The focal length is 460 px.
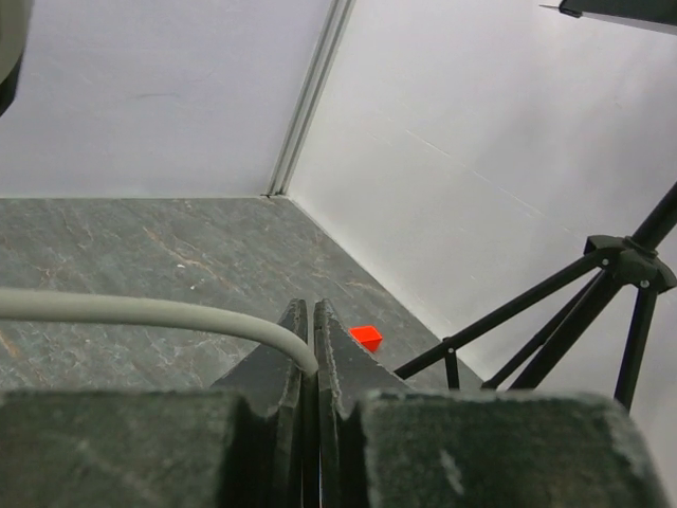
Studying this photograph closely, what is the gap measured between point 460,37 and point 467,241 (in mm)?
307

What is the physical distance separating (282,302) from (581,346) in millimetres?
398

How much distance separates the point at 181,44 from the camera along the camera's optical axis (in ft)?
2.33

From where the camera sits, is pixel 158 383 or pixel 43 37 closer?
pixel 158 383

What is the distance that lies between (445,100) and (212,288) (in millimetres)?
454

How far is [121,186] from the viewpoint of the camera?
30.88 inches

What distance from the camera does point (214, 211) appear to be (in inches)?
30.99

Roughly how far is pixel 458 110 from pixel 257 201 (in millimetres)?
401

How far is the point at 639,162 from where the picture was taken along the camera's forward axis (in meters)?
0.55

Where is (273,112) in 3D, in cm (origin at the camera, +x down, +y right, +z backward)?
(-27.7, -12.9, -89.3)

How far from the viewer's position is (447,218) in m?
0.73

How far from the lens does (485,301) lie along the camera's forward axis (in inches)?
27.24

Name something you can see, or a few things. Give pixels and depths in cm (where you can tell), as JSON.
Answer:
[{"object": "cable", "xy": [80, 307]}, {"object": "tripod", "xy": [632, 265], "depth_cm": 35.0}]

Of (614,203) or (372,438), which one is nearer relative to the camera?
(372,438)

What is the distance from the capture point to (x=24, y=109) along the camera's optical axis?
2.050 ft

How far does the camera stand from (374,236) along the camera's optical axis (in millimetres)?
830

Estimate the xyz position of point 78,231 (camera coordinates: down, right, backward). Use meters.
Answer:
(-0.031, -0.352, -0.601)

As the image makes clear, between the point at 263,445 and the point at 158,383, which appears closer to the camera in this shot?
the point at 263,445
